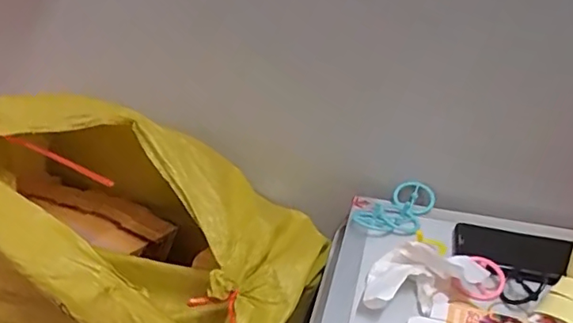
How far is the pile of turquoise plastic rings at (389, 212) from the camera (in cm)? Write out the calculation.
Edges: (362, 226), (429, 186)
Actual size ≈ 9.4 cm
Apparent size = √((429 − 362)² + (226 − 186)²) = 78 px
Focal length ≈ 550 px
Depth = focal length × actual size ÷ apparent size = 550 × 9.4 ÷ 78 = 66.3 cm
